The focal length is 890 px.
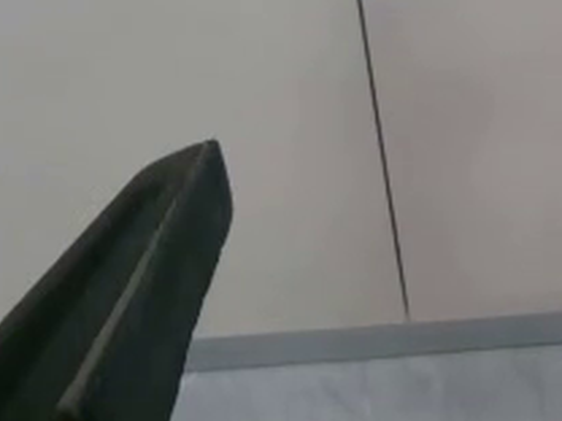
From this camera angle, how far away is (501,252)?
793 millimetres

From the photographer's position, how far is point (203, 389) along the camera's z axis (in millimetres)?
1006

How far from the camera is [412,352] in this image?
0.972 metres

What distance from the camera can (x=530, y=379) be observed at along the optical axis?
922 millimetres

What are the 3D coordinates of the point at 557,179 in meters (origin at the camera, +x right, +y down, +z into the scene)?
(0.236, -0.028, 0.725)

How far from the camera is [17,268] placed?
84.3 centimetres

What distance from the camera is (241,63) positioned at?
67.9 centimetres

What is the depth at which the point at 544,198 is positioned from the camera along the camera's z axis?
74.1cm

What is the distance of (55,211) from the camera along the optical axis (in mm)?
794

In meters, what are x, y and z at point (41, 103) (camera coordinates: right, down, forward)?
(-0.172, -0.081, 0.719)

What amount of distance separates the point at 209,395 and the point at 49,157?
0.359 m

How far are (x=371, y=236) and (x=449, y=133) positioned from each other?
0.133m

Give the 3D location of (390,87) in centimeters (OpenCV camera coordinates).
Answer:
(8.6, -9.6, 68.2)

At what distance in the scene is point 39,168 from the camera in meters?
0.763

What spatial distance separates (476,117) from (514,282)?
0.203 m
